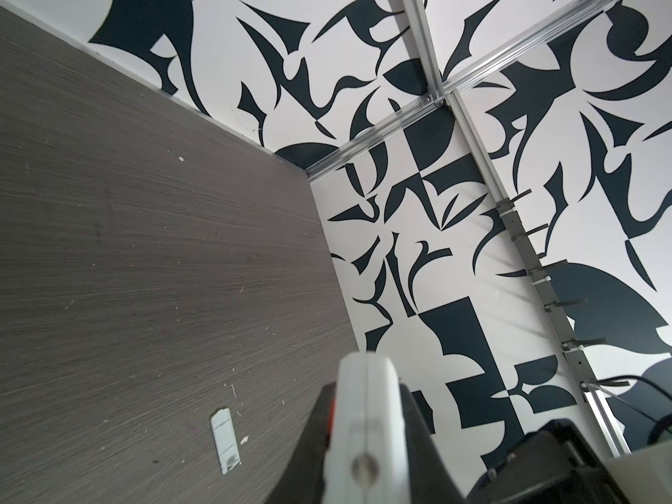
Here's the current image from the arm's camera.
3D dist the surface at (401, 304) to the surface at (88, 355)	0.61 m
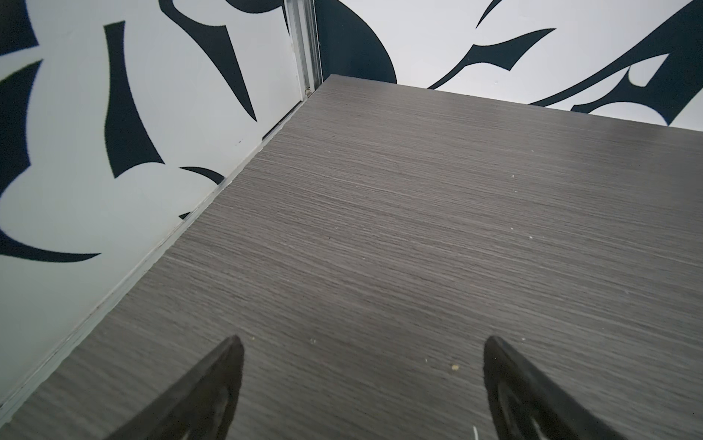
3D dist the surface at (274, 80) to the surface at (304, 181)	0.22 m
